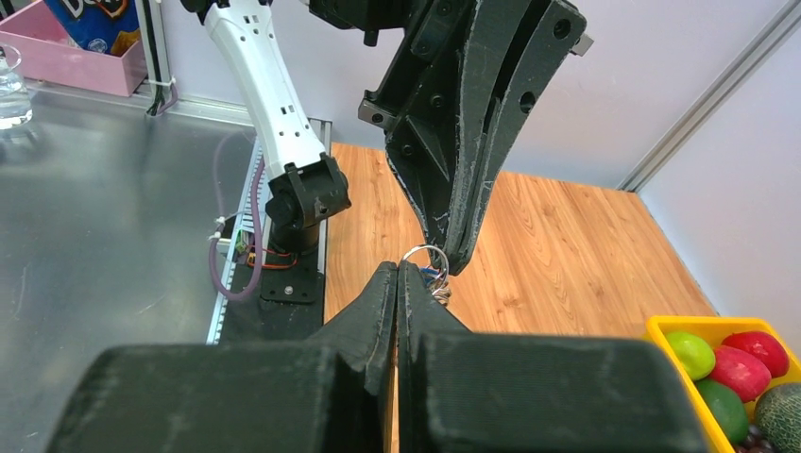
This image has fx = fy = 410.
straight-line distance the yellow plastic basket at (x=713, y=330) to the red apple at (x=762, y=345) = 0.062 meters.
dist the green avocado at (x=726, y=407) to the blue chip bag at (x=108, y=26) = 1.043 meters.
